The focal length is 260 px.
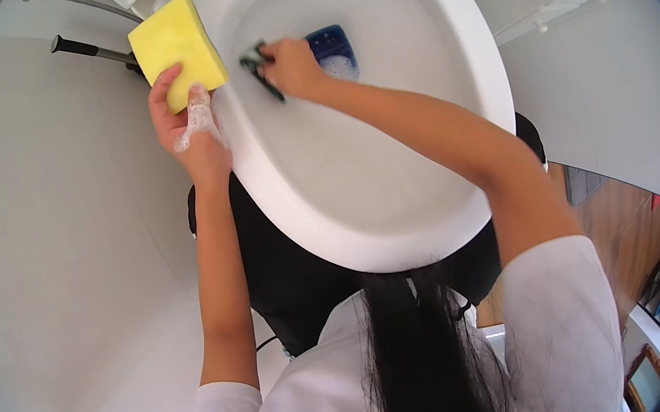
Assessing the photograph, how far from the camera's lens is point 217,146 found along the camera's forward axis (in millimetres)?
224

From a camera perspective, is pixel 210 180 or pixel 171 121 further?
pixel 210 180

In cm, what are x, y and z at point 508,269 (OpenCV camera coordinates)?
(12.3, 4.4, 14.1)

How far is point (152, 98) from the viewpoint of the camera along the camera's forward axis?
0.181 metres

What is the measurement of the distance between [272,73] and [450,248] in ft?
0.986

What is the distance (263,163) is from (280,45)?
0.149 m

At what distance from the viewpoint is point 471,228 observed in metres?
0.279

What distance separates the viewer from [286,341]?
16.53 inches

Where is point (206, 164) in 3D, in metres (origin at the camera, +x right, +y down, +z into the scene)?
(-0.120, -0.040, 0.228)

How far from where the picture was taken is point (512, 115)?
0.753 feet

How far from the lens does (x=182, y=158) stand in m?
0.219

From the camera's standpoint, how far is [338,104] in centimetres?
25.0

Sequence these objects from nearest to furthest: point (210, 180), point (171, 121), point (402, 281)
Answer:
point (171, 121)
point (210, 180)
point (402, 281)

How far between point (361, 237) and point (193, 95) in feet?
0.759

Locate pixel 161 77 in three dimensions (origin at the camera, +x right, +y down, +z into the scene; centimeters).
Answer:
(-15.1, -11.6, 17.4)

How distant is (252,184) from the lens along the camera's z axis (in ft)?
0.931

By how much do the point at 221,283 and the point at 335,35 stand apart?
442 millimetres

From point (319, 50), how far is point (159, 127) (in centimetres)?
33.1

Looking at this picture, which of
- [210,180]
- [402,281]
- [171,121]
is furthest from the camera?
[402,281]

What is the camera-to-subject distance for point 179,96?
0.206 metres

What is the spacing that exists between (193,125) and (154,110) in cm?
4.7
